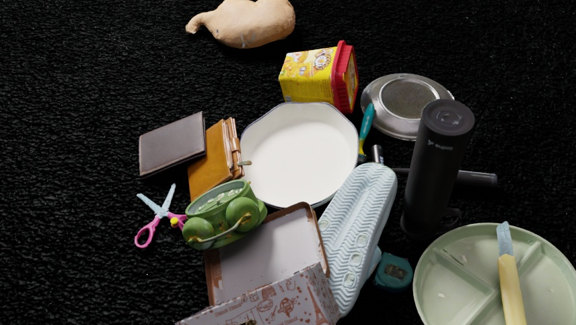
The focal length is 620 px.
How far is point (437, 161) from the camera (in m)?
0.845
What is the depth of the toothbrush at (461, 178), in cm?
101.2
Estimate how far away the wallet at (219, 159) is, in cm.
100.5
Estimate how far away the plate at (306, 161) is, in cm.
100.9
